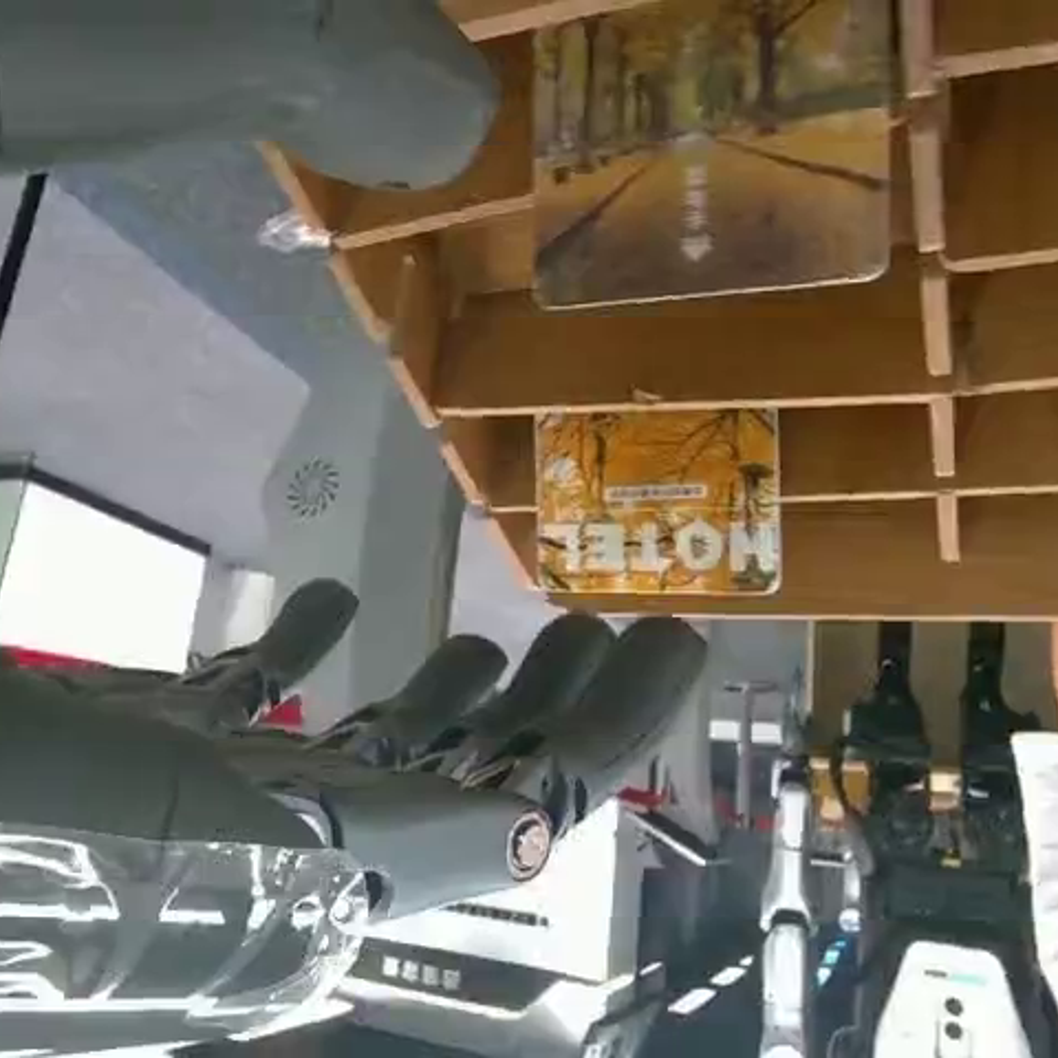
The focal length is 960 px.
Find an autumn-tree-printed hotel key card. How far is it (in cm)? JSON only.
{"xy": [655, 479], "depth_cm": 20.9}
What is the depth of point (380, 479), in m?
1.406
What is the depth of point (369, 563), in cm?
138.0
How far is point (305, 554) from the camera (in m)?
1.404
